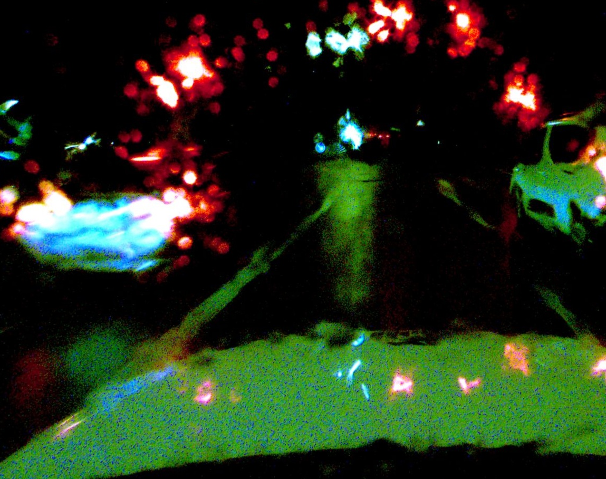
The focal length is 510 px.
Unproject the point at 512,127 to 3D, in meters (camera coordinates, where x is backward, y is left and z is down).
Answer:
(-23.34, -10.23, -5.23)

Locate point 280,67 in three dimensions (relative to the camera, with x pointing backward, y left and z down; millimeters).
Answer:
(-32881, 1494, -10953)

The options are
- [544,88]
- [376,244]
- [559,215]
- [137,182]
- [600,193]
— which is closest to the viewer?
[600,193]

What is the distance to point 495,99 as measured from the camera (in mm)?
39517

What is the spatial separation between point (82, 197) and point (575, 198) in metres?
5.34

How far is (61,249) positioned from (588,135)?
5.46 m

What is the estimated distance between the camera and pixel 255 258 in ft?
22.8

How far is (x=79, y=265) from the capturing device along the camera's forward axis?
5.60m

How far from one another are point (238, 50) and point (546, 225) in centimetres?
896

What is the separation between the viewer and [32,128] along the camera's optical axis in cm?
5090

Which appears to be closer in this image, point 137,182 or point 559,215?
point 137,182

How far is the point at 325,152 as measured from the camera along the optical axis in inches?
1310

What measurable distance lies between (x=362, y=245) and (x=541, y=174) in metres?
2.78

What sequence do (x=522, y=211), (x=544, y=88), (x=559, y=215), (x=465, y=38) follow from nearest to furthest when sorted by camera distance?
(x=559, y=215), (x=522, y=211), (x=465, y=38), (x=544, y=88)

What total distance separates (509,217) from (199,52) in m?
8.27

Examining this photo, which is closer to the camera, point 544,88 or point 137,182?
point 137,182

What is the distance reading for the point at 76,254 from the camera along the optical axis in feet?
18.4

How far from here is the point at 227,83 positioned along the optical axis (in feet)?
42.0

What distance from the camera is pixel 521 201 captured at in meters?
8.21

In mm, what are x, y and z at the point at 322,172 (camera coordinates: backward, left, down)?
(-33459, -1315, -4240)

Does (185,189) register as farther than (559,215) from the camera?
No

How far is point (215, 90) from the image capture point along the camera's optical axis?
12733 mm

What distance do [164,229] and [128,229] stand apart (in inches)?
13.7
